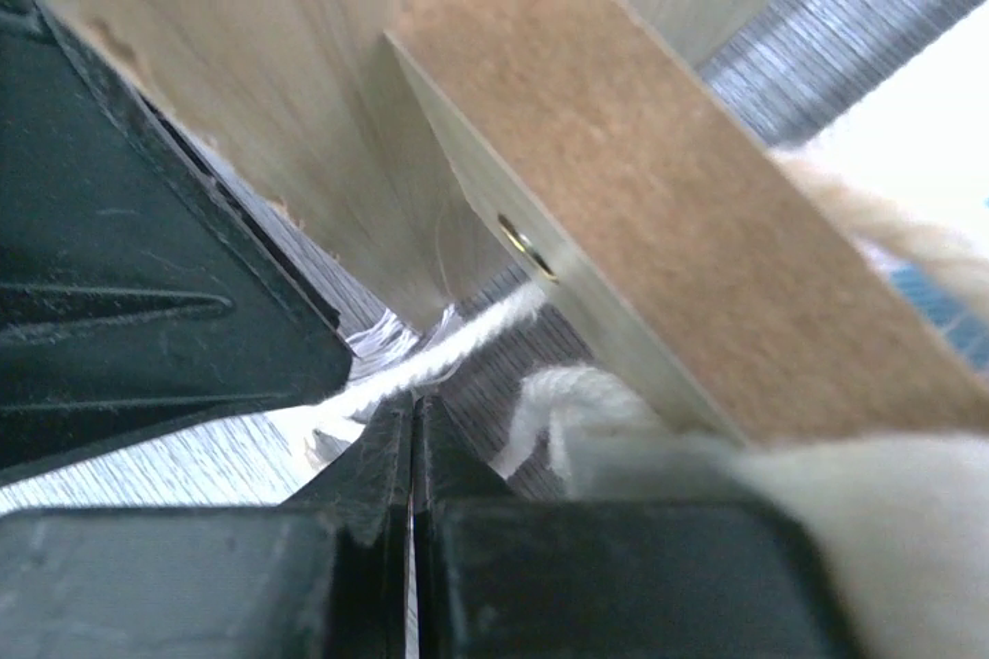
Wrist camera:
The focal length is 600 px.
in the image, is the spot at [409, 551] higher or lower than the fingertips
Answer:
Lower
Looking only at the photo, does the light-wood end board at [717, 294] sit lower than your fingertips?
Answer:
No
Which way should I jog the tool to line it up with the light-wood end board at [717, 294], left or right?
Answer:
Right!
